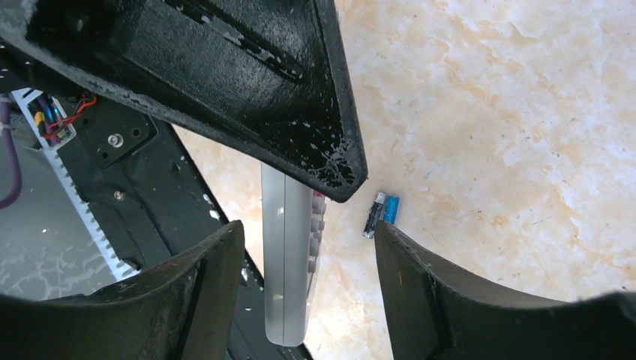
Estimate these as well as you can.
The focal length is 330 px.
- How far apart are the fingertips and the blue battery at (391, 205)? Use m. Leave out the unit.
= 0.147
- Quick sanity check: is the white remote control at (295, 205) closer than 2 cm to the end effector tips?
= no
